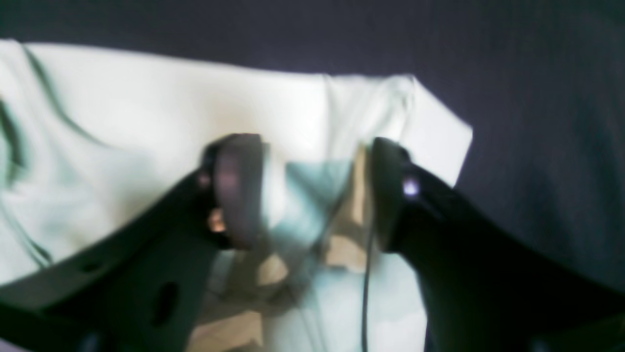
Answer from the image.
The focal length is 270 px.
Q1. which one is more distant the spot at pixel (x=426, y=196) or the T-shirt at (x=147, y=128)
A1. The T-shirt at (x=147, y=128).

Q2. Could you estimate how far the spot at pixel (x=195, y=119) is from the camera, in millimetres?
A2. 131 millimetres.

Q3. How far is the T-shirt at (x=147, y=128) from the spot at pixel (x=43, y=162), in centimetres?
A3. 4.6 centimetres.

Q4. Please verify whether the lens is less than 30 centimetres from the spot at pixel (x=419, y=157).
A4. Yes.

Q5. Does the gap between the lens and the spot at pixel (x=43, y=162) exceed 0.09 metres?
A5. Yes.

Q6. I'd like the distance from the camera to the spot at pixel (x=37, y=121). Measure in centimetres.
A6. 12.3 centimetres.

